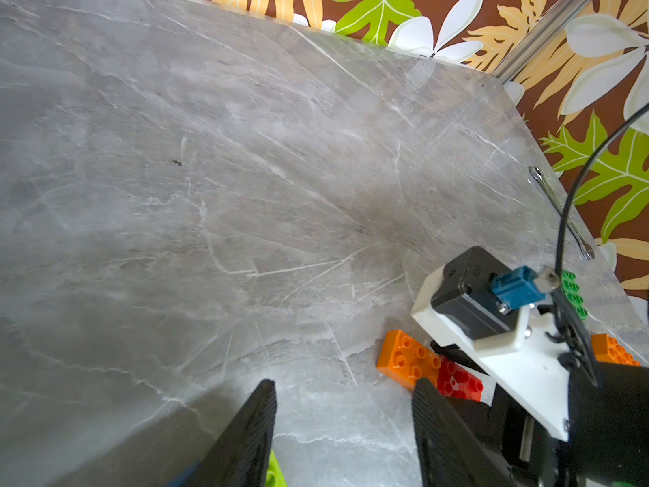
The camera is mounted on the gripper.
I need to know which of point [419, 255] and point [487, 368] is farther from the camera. point [419, 255]
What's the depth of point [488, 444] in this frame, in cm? 15.0cm
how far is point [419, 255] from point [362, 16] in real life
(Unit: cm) 36.5cm
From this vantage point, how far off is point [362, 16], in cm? 41.5cm
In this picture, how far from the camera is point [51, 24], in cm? 23.6cm
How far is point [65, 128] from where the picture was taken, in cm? 21.1cm
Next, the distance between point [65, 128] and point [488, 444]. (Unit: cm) 34.0cm
